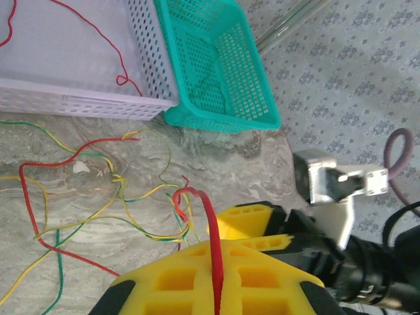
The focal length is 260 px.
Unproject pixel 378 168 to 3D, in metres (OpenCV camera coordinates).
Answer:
(0.125, 0.008, 0.192)

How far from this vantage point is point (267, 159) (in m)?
0.663

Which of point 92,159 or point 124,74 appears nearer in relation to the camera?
point 92,159

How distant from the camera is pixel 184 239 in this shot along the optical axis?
41.7 cm

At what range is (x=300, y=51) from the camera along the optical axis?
80.2 cm

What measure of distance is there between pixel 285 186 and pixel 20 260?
0.560 meters

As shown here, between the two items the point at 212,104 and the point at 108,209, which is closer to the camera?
the point at 108,209

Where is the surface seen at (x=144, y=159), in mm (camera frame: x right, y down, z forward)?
(-112, 3, 423)

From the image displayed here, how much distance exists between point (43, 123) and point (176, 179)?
21.3 cm

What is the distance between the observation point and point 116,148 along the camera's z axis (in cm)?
39.6

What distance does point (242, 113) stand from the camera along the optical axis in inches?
23.82

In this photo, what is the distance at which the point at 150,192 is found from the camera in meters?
0.407

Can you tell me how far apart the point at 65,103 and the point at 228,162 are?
33.2 cm

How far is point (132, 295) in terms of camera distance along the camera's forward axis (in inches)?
2.27

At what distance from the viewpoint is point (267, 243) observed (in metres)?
0.197

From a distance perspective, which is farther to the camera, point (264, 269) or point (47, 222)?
point (47, 222)

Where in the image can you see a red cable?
[209,211]

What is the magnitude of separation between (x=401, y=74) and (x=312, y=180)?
60.7 centimetres
